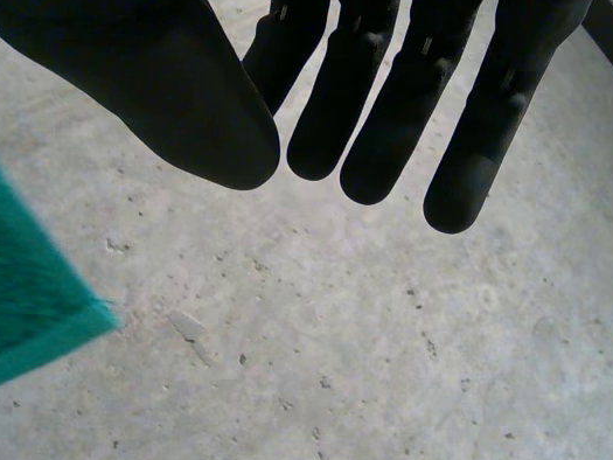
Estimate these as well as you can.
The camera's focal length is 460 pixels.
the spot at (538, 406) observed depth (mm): 721
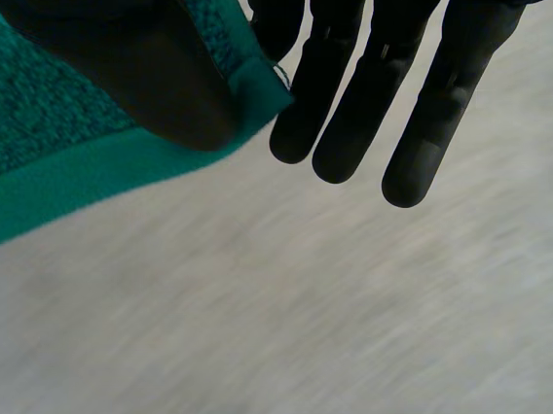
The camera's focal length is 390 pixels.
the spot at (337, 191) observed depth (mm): 593
